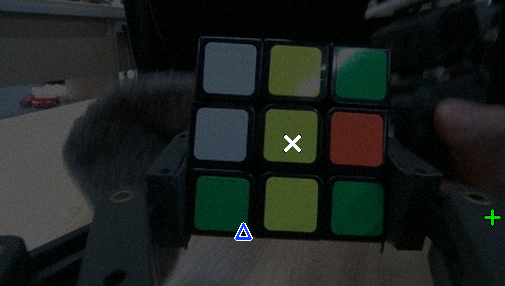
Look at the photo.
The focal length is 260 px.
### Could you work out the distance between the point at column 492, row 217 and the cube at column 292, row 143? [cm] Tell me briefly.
Approximately 5.1cm.

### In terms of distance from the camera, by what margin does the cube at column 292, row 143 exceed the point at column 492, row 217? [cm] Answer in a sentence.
The cube at column 292, row 143 is 2.4cm farther back.

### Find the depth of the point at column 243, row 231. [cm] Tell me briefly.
Maybe 8.3cm.

